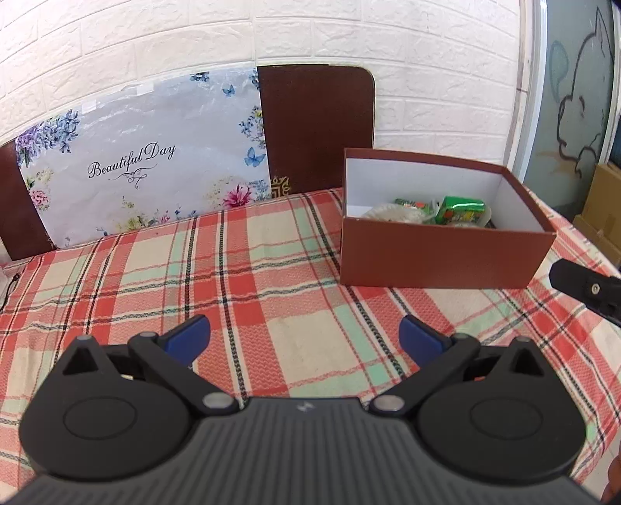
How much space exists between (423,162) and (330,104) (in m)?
0.185

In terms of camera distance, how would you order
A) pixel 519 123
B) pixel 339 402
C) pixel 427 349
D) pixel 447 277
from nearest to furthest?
pixel 339 402 < pixel 427 349 < pixel 447 277 < pixel 519 123

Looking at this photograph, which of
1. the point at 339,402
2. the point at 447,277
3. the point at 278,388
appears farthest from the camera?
the point at 447,277

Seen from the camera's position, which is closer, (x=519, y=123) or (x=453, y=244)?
(x=453, y=244)

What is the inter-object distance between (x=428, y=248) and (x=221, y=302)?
0.242m

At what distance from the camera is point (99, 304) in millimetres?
322

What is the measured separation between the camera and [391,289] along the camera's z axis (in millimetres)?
343

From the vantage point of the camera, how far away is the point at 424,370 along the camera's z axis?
2.80 inches

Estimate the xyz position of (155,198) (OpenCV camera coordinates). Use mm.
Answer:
(-258, -93, 457)

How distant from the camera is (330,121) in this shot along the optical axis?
0.469m

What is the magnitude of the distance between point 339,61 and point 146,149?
0.359 meters

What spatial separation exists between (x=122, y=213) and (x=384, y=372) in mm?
486

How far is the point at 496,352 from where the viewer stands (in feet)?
0.258

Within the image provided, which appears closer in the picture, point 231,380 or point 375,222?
point 231,380

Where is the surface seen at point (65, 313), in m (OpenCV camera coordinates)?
(-0.338, 0.088, 0.305)

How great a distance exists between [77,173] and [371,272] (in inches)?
19.62

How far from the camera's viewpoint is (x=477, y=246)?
0.913 ft

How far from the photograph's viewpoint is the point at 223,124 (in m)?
0.424

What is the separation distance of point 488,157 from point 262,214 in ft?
2.036

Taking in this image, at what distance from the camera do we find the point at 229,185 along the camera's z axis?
1.598ft

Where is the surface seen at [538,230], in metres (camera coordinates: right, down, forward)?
(0.315, -0.028, 0.291)

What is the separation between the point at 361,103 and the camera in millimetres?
463

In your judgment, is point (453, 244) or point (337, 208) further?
point (337, 208)
